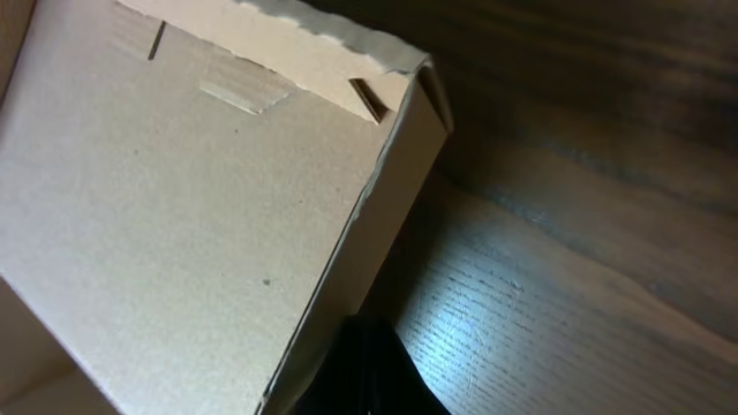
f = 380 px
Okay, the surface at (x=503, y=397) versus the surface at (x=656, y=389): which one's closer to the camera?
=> The surface at (x=656, y=389).
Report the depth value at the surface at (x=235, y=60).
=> ~5 inches.
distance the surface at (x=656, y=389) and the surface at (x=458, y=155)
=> ~4 inches.
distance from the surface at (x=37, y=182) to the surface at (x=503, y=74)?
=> ~8 inches.
